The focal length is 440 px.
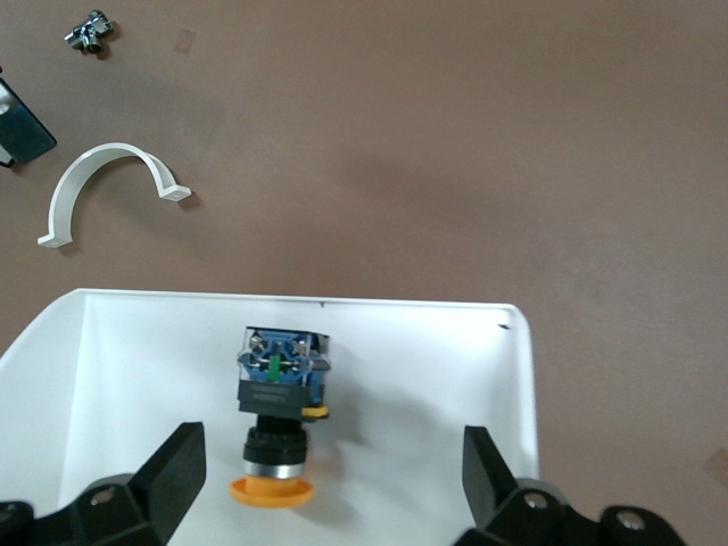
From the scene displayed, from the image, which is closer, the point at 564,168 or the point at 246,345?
the point at 246,345

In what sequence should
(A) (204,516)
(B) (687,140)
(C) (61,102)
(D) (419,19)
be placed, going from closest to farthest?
1. (A) (204,516)
2. (B) (687,140)
3. (D) (419,19)
4. (C) (61,102)

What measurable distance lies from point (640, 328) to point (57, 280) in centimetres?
63.7

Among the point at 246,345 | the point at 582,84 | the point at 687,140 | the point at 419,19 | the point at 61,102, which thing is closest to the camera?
the point at 246,345

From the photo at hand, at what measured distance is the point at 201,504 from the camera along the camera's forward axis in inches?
9.45

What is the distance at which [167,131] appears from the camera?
20.46 inches

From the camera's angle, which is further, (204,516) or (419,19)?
(419,19)

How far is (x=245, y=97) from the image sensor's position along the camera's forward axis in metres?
0.500

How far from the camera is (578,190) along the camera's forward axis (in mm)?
404

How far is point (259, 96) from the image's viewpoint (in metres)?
0.495

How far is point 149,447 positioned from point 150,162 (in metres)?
0.348

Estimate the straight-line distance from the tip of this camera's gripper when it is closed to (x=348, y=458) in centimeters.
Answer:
6.8

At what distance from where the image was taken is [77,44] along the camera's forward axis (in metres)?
0.560

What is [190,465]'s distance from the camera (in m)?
0.138

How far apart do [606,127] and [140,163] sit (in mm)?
507

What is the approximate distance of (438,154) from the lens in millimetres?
439

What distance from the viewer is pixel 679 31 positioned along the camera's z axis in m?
0.398

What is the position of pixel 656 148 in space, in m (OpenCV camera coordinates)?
(0.260, -0.113, 0.391)

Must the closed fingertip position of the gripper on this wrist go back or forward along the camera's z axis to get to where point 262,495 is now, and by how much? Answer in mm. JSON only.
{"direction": "forward", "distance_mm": 31}

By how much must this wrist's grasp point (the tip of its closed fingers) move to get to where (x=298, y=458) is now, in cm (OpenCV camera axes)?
(-2.1, 2.5, 3.9)

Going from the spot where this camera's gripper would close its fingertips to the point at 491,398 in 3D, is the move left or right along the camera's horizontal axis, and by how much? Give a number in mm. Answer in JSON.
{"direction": "right", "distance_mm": 70}

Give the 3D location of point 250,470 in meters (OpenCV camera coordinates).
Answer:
(-0.052, 0.088, 0.198)

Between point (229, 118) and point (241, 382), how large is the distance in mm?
387

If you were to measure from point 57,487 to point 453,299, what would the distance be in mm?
325

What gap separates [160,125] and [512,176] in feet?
1.339

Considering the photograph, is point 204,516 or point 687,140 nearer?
point 204,516

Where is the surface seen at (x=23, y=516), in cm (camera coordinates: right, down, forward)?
(-7.8, 5.5, 10.0)
